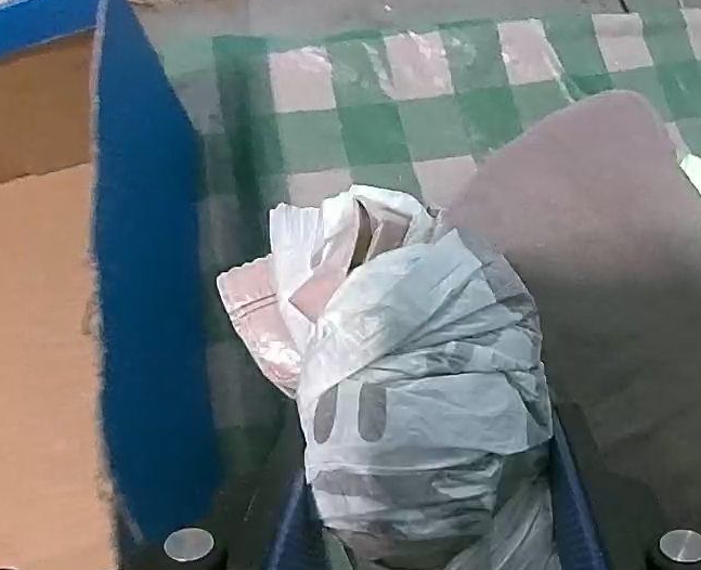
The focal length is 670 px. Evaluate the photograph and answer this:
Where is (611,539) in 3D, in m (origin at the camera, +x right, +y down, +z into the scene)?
(0.034, 0.034, 0.079)

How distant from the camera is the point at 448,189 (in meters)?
0.307

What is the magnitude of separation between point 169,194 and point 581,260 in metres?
0.164

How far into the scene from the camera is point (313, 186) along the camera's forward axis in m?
0.300

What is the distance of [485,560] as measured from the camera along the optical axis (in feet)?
0.314

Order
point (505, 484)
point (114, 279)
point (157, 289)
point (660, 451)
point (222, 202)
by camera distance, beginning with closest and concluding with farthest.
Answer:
1. point (505, 484)
2. point (114, 279)
3. point (660, 451)
4. point (157, 289)
5. point (222, 202)

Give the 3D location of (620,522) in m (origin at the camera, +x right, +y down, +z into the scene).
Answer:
(0.036, 0.033, 0.082)

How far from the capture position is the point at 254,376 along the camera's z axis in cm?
27.2

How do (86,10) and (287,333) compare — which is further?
(86,10)

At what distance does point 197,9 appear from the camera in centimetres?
85.4

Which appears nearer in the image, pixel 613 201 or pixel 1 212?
pixel 613 201

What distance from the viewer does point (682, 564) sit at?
70 millimetres

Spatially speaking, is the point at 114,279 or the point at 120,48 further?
the point at 120,48

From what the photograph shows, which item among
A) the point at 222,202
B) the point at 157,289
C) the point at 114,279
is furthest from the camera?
the point at 222,202

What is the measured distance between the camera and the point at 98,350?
6.32 inches

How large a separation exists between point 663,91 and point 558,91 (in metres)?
0.063

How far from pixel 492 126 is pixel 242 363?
166 millimetres

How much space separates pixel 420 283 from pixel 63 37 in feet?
0.690

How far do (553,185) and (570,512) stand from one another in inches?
7.29

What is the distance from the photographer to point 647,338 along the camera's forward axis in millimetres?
214

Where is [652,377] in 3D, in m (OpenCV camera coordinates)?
(0.102, 0.033, 0.210)

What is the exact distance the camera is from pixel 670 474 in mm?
199

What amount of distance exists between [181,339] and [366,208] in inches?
5.71
